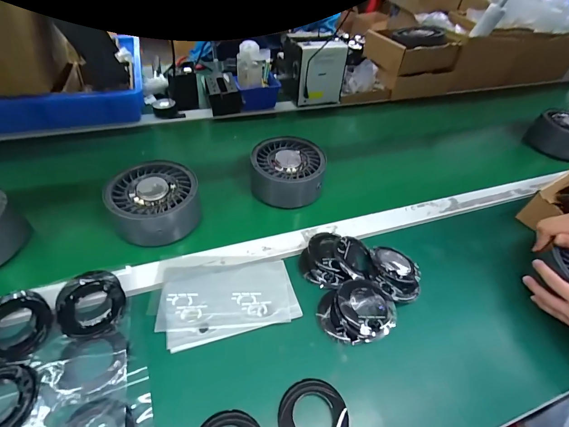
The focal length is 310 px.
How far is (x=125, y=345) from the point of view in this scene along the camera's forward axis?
0.381 meters

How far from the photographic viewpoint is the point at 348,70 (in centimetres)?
92.4

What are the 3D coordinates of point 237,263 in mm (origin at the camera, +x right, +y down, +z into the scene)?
(-74, 78, 482)

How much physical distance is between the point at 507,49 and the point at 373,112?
48.4 cm

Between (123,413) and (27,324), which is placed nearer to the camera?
(123,413)

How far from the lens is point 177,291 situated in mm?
436

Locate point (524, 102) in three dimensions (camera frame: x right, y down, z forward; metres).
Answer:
(0.985, -0.454, 1.265)

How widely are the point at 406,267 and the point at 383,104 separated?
645 mm

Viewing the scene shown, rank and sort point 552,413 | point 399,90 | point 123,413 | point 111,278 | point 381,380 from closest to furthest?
point 123,413 < point 381,380 < point 111,278 < point 552,413 < point 399,90

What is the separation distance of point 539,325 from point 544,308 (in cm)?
4.2

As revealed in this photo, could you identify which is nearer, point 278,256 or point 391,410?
point 391,410

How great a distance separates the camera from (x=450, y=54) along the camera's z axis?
0.888m

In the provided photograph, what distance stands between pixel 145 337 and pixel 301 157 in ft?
1.275

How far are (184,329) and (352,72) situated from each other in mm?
824

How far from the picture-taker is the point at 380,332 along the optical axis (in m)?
0.402

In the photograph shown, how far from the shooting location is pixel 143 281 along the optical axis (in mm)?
440

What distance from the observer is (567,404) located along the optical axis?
0.520 m

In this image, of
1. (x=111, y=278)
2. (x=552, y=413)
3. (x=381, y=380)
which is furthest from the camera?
(x=552, y=413)

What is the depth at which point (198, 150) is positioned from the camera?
85.7 cm

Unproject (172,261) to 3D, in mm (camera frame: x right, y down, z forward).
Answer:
(-171, 73, 471)

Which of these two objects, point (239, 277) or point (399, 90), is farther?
point (399, 90)

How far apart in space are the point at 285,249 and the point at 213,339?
172mm

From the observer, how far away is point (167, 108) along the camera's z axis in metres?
0.750
